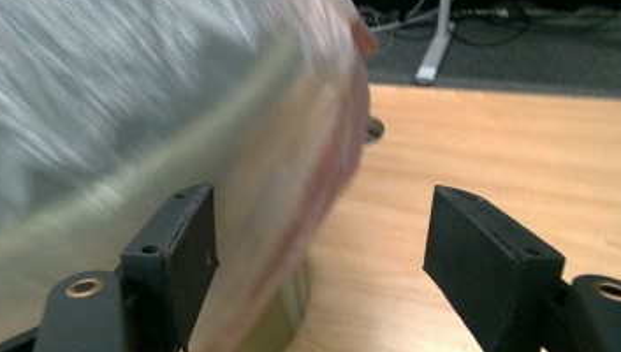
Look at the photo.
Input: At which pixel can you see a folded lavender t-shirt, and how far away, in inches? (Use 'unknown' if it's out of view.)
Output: unknown
Input: What's the spatial distance between the counter at (535, 152) and the spot at (370, 256)? (Use 'unknown' if it's out of view.)
Output: Approximately 7.1 in.
Input: How far is the spot at (314, 275) from me, looking through this camera?
Output: Approximately 11.5 in.
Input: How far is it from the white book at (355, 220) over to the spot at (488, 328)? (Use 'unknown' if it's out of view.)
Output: unknown
